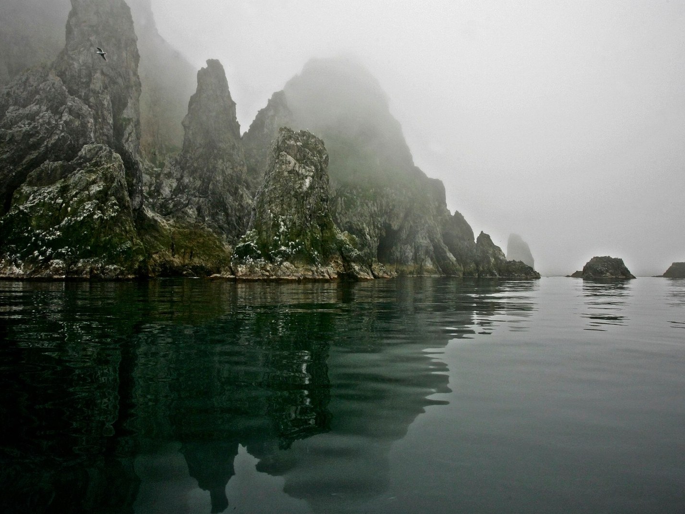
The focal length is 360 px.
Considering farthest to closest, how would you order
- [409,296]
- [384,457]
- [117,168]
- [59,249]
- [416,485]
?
[117,168]
[59,249]
[409,296]
[384,457]
[416,485]

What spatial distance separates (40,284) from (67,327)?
132 ft

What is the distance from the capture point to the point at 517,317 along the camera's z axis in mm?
19098

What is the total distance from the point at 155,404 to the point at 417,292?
38.4 meters

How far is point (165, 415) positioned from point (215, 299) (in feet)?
76.7

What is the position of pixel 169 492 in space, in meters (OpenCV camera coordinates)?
(-1.82, 2.48, 3.85)

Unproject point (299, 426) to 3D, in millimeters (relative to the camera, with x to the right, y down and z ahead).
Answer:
(-644, 2544, 5434)

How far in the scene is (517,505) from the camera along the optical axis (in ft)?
11.5

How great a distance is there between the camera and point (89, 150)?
77.7 meters

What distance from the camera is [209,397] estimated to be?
671 cm

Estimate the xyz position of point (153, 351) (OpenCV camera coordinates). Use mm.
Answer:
(-5288, 2652, 10235)

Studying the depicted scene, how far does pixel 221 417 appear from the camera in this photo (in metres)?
5.78

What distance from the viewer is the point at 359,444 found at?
4.89 m

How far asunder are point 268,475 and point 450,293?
38544 millimetres

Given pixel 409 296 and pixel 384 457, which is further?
pixel 409 296

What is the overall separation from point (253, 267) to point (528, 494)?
73.2m

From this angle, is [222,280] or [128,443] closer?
[128,443]

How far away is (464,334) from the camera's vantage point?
538 inches

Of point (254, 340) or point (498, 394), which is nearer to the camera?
point (498, 394)

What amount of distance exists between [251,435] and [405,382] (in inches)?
145

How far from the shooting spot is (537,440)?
4.93m

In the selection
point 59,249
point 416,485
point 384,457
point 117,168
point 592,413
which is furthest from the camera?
point 117,168

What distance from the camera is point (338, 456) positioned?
4.58m
